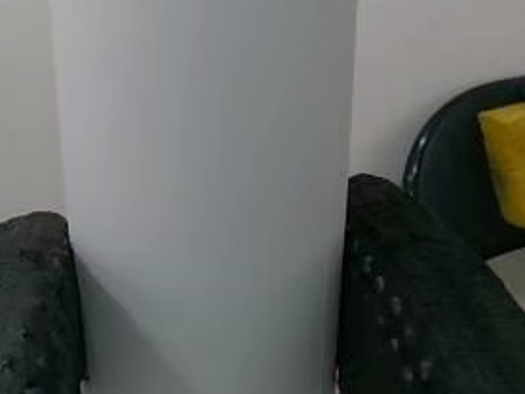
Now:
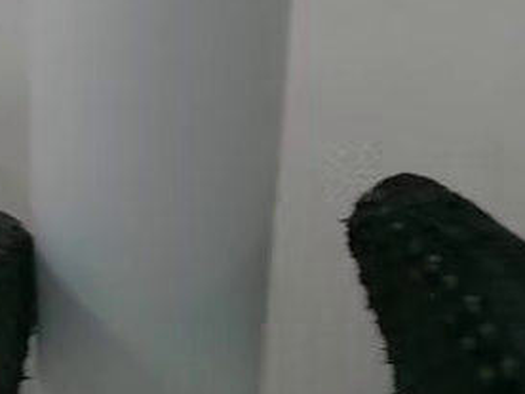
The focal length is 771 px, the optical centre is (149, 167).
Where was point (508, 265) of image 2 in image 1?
on the gripper
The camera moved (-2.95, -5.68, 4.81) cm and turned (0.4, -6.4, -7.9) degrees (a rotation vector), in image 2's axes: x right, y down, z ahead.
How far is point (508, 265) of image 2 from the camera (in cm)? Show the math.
Same point in image 1: it moves with the camera, so can't triangulate
Depth ≈ 7.3 cm
